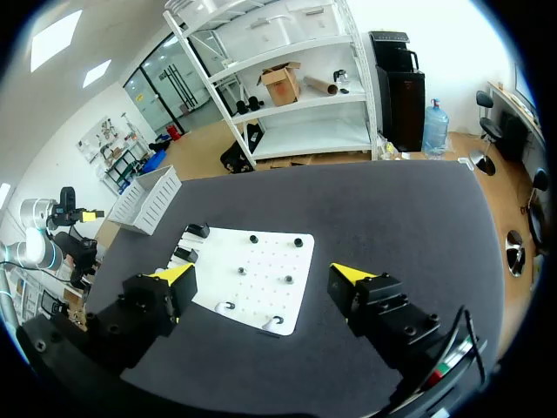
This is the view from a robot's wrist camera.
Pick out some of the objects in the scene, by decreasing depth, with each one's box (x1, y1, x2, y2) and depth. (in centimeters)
white metal shelf: [252, 120, 372, 160]; 152.4 cm
white metal shelf: [232, 82, 366, 124]; 112.4 cm
cardboard box: [257, 62, 301, 106]; 105.6 cm
cardboard tube: [304, 77, 338, 95]; 104.3 cm
white plastic basket: [108, 165, 182, 235]; 68.8 cm
black plastic clip: [185, 223, 210, 239]; 35.6 cm
black plastic clip: [174, 247, 198, 263]; 31.0 cm
white pegboard: [178, 227, 314, 335]; 26.9 cm
white hook: [214, 301, 235, 316]; 22.6 cm
white hook: [262, 316, 284, 334]; 21.4 cm

